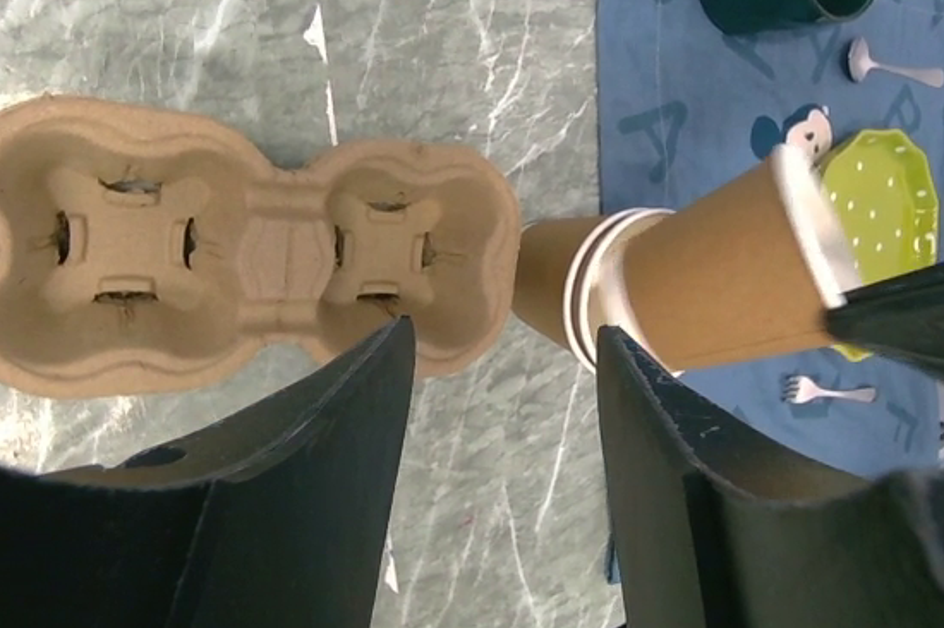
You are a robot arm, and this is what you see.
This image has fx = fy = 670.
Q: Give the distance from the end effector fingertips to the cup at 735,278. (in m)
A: 0.141m
